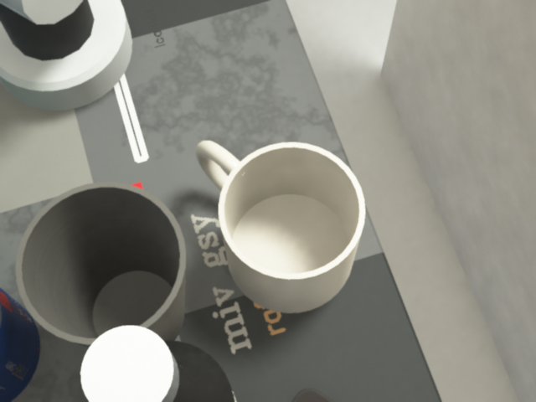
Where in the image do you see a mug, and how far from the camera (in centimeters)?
(286, 222), 52.7 centimeters

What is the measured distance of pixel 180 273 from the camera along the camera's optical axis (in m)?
0.404

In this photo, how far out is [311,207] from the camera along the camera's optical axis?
0.530 m

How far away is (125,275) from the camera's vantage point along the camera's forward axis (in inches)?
20.28

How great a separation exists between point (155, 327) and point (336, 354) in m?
0.136

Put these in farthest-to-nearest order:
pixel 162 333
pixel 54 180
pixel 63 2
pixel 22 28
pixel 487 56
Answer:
pixel 487 56, pixel 54 180, pixel 22 28, pixel 63 2, pixel 162 333

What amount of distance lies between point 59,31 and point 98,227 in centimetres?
13.8

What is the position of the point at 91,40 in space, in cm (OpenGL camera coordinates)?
(-11.6, 10.6, -54.3)

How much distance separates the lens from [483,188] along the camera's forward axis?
3.700 feet

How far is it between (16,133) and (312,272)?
0.242 meters

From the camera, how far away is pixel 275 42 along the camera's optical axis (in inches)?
22.88

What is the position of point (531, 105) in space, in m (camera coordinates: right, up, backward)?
(0.292, 0.106, -0.911)

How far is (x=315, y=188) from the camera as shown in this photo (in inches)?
20.32

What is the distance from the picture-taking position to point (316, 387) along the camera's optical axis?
19.37 inches

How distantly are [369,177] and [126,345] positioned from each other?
1.139 m

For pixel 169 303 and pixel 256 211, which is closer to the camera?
pixel 169 303

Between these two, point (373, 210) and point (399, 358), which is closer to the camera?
point (399, 358)

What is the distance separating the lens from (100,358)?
0.268 metres
